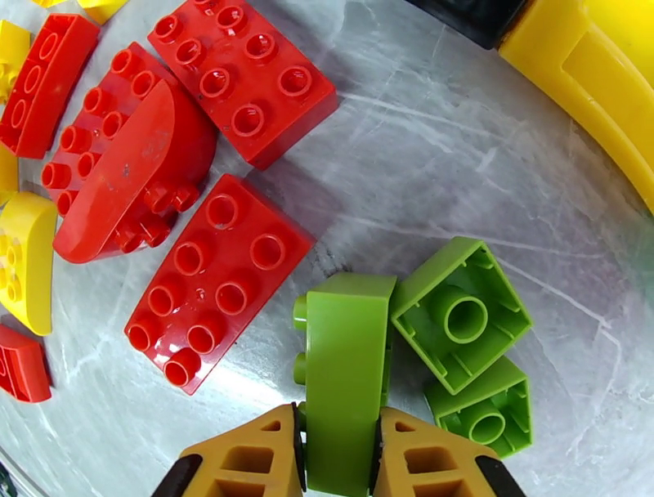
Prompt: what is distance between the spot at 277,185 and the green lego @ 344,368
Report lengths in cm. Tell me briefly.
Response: It comes to 6.0 cm.

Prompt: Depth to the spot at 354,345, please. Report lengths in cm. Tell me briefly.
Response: Looks like 7.7 cm.

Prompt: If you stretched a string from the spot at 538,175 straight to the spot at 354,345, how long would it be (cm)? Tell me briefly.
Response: ~8.7 cm

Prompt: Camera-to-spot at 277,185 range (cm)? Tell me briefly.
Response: Approximately 10.7 cm.

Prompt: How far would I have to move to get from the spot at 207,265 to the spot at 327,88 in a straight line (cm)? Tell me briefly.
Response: Best guess: 5.7 cm.

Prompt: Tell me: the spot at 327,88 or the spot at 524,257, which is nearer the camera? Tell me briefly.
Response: The spot at 327,88.

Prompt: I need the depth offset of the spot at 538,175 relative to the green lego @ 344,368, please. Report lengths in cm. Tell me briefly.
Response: 2.5 cm.

